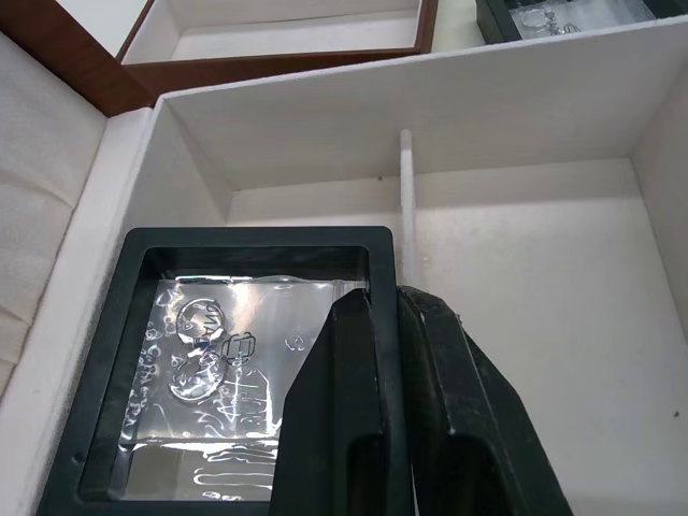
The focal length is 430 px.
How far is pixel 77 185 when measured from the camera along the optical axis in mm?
131

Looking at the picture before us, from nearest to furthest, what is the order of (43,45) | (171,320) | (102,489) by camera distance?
(102,489) < (171,320) < (43,45)

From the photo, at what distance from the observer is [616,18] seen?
0.573ft

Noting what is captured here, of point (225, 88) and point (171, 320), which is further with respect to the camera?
point (225, 88)

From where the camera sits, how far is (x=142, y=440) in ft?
0.292

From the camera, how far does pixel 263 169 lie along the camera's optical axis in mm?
163

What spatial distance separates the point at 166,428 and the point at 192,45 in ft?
0.690

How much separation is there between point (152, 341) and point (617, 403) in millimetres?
124

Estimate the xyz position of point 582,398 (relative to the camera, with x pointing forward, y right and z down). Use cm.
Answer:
(11.8, 6.7, 4.0)

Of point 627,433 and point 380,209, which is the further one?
point 380,209

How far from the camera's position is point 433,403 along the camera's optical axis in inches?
2.45

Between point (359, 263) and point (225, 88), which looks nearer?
point (359, 263)

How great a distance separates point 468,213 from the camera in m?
0.152

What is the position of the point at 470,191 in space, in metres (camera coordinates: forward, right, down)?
(0.155, 0.046, -0.024)

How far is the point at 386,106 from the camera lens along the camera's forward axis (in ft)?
0.430

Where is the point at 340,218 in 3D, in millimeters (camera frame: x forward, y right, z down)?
(162, -2, -15)

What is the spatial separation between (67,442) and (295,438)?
52mm

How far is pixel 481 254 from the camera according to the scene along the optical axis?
14.4 cm

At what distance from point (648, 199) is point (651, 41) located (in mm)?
52

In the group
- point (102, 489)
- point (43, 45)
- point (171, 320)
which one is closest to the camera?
point (102, 489)

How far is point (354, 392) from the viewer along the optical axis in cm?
6.0

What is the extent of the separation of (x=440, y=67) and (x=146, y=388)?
4.35 inches

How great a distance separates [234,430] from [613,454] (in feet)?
0.324
